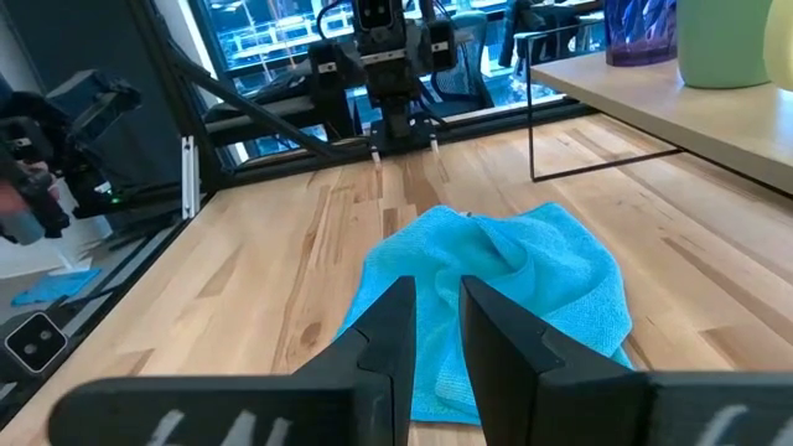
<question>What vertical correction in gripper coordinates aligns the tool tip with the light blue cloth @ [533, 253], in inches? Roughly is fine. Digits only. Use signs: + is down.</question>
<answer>3</answer>
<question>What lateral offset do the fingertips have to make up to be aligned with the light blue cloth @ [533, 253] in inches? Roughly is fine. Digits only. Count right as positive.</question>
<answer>4</answer>
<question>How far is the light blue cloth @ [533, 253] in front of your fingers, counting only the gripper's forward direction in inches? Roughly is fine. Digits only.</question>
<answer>8</answer>
